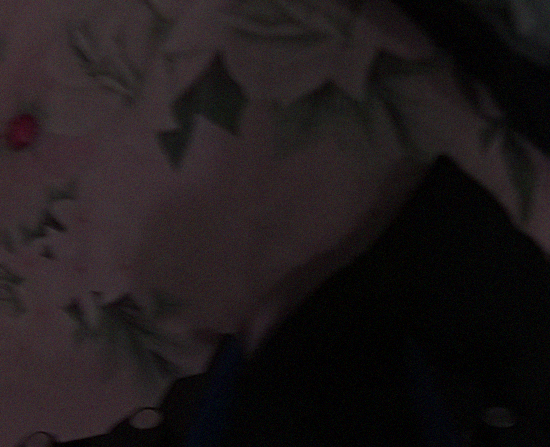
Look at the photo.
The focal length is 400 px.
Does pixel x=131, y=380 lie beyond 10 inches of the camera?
No.
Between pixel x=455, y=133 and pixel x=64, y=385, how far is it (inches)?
7.1 inches.
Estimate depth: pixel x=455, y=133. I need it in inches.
5.2 inches.
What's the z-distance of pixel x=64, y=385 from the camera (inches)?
5.3 inches.
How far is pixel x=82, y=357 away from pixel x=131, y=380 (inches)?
0.9 inches.
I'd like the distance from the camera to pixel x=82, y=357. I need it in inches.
5.3 inches.
